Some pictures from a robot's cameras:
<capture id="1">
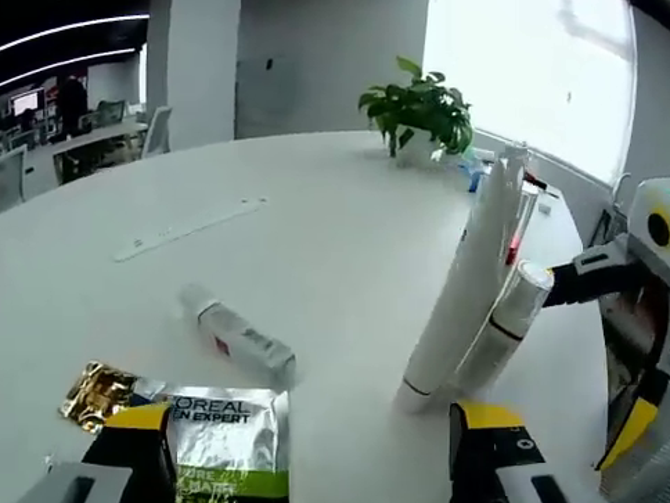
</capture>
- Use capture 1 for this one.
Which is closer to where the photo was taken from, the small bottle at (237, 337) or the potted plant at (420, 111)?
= small bottle
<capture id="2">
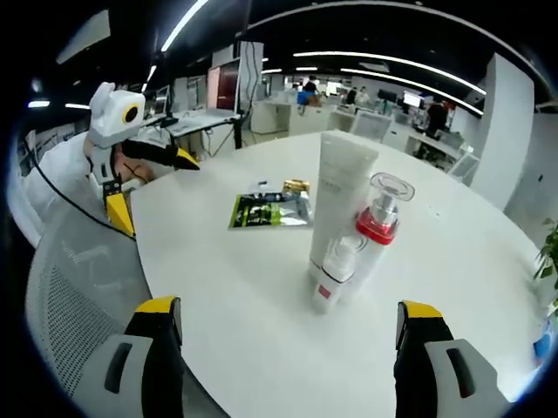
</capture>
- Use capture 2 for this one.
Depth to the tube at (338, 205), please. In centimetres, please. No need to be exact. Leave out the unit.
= 17
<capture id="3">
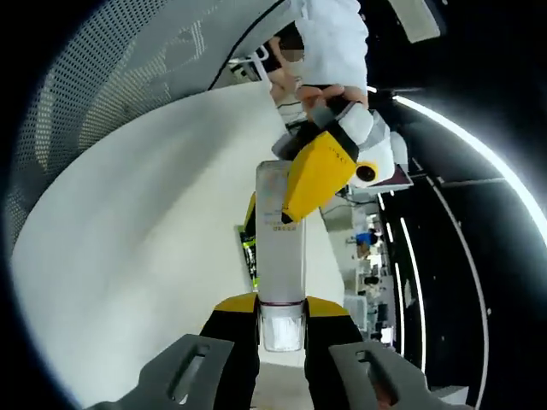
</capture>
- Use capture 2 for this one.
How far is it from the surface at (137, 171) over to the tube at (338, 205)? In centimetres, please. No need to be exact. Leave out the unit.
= 167
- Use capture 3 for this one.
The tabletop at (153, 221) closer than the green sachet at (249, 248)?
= Yes
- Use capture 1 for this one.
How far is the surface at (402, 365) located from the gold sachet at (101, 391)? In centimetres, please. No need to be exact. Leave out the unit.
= 25
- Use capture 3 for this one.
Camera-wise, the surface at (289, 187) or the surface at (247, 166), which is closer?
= surface at (289, 187)
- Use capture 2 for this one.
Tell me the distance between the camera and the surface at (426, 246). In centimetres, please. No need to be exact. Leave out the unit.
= 31
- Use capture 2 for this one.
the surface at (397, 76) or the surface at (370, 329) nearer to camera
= surface at (370, 329)
